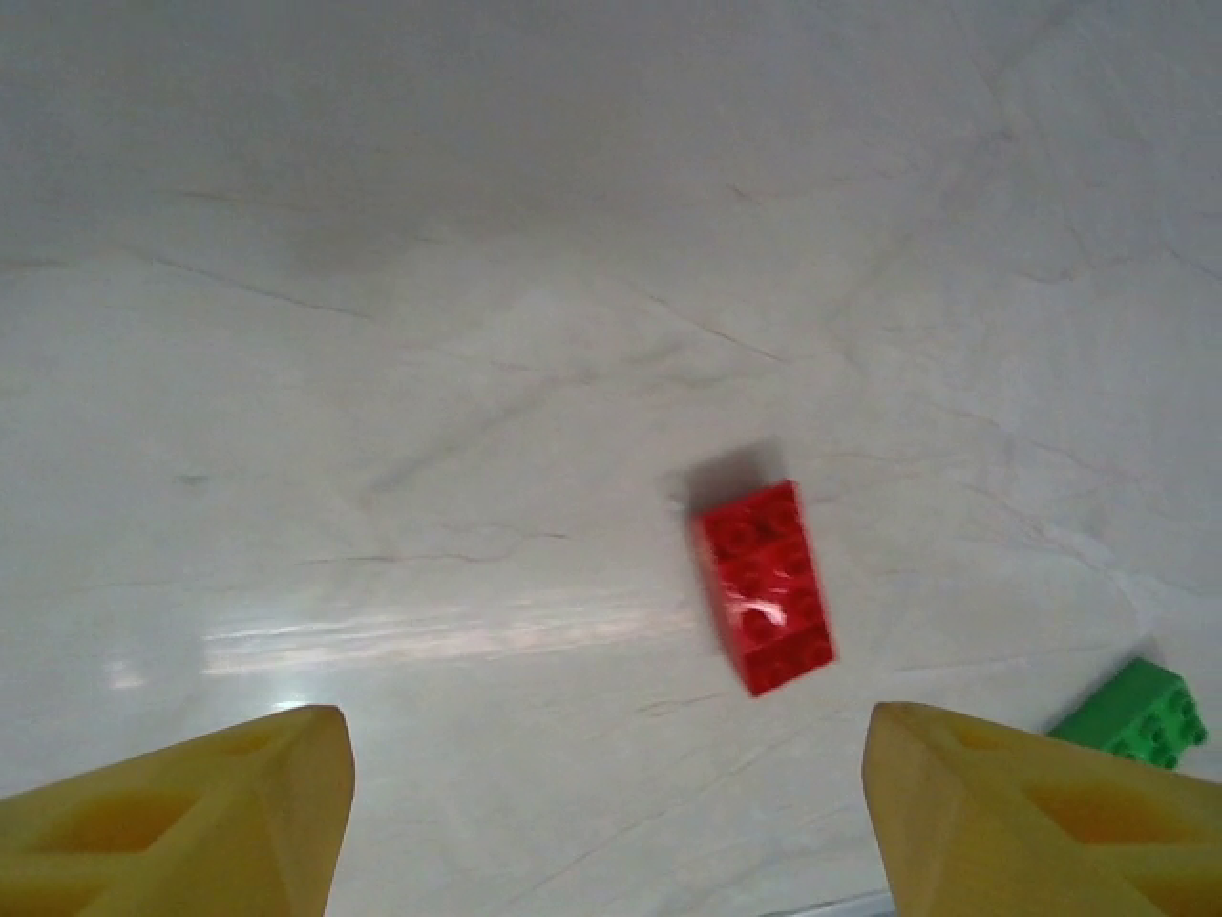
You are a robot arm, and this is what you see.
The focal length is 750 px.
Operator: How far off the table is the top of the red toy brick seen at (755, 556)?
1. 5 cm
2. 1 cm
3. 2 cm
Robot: 3. 2 cm
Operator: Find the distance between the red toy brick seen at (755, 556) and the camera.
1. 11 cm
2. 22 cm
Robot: 2. 22 cm
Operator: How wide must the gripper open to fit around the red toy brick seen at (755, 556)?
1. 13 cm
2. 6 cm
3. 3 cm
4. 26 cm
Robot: 3. 3 cm
